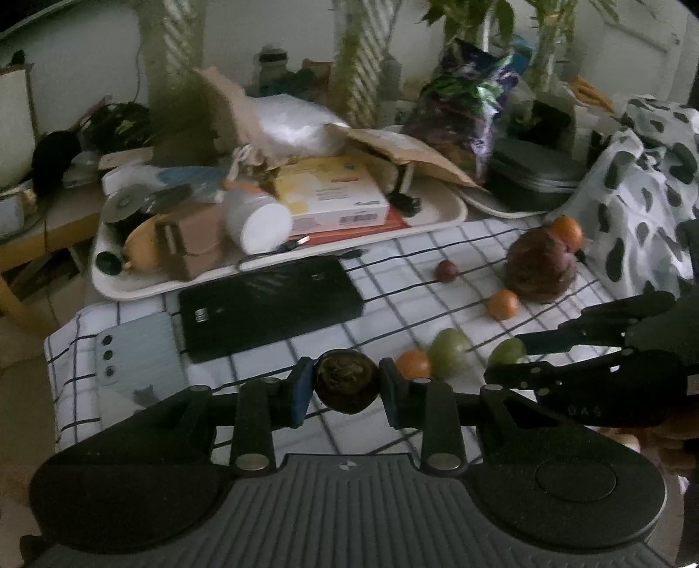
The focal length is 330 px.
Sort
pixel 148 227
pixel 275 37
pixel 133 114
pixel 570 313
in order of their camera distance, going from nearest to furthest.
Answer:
pixel 148 227
pixel 570 313
pixel 133 114
pixel 275 37

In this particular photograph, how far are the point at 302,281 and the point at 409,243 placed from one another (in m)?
0.130

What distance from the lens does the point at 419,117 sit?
40.8cm

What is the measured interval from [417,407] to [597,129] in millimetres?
650

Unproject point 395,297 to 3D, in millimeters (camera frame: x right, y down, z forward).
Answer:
(42, 6, 284)

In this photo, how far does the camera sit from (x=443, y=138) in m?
0.392

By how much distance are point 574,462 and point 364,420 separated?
16.8cm

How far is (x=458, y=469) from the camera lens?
58 mm

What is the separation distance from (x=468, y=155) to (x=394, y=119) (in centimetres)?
37.0

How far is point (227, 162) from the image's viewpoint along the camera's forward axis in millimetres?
350

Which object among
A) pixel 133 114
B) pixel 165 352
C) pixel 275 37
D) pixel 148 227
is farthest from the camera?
pixel 275 37

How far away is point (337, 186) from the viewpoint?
32.9 cm

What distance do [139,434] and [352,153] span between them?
378 mm

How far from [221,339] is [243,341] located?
1.7 centimetres

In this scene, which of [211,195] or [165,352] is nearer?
[165,352]

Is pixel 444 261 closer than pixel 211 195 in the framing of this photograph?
No

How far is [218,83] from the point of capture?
23.6cm

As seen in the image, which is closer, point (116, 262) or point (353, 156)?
point (116, 262)

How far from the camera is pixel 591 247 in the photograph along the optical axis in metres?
0.362

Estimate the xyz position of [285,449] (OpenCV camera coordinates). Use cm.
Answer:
(-3.9, 10.0, 18.6)

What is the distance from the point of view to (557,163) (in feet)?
1.349

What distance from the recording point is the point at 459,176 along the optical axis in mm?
334

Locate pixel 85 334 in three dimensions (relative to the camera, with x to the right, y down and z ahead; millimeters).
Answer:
(-223, 37, 209)
